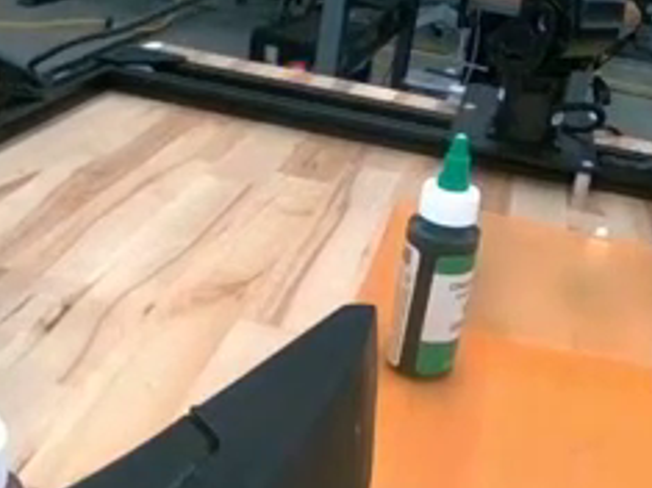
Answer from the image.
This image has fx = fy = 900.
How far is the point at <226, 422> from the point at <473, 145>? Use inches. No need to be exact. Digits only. 27
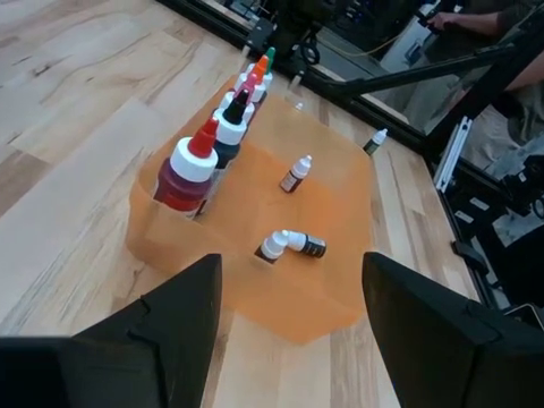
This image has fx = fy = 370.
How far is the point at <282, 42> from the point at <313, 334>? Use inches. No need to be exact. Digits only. 22
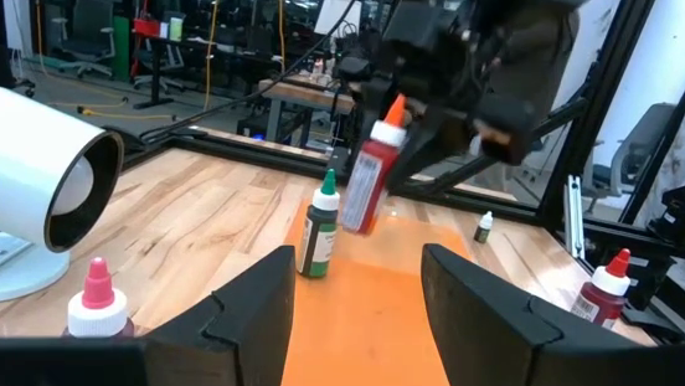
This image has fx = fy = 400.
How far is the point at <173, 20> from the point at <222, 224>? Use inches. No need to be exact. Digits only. 155
